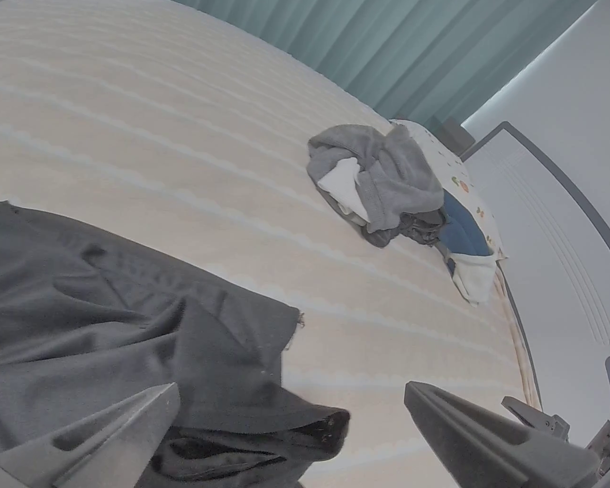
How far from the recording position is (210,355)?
0.490 ft

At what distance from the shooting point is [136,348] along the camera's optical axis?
12.3 centimetres

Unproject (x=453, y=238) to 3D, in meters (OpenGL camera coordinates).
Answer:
(0.330, 0.017, -0.505)

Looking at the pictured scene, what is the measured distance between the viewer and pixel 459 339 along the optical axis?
398 mm

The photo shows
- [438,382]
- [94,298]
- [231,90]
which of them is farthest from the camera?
[231,90]

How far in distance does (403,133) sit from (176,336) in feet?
1.467

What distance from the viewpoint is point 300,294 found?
24.9cm

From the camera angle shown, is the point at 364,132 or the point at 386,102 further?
the point at 386,102

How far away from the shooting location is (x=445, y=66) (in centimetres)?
117.5

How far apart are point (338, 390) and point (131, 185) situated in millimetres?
282

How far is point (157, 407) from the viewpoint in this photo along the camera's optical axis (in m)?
0.067

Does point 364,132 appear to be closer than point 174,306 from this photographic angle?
No

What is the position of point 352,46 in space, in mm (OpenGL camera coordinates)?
(271, 1086, -1156)

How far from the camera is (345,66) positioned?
124.5cm

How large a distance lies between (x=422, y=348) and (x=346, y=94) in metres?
1.083

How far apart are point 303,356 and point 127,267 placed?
16.6cm

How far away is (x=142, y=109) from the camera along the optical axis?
269mm

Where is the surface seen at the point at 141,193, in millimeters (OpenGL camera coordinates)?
(-156, 52, -207)

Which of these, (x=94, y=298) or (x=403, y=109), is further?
(x=403, y=109)

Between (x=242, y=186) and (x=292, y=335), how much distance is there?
0.184m

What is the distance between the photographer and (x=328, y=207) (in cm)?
36.9

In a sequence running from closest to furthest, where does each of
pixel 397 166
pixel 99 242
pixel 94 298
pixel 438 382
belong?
pixel 94 298 < pixel 99 242 < pixel 438 382 < pixel 397 166

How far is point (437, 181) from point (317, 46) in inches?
48.77
